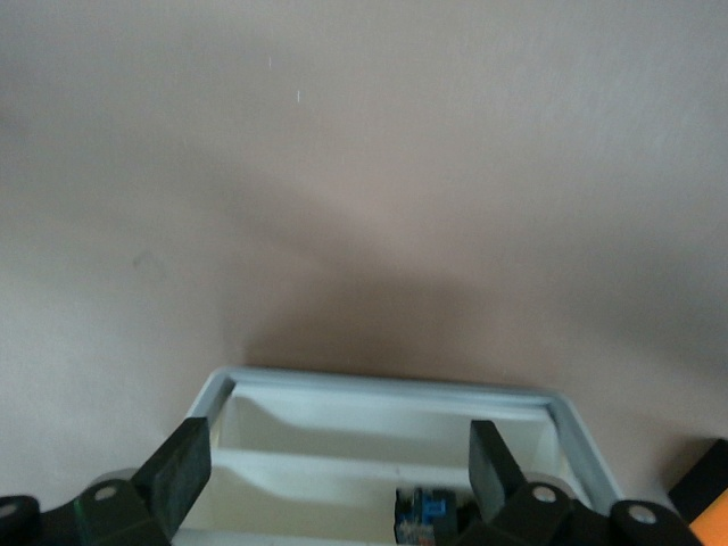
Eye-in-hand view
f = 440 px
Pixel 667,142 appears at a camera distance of 11 in.
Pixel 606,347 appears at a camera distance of 13 in.
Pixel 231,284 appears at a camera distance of 13 in.
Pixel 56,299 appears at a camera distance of 14 in.
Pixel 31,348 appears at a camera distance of 15 in.
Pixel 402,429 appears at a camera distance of 14 in.
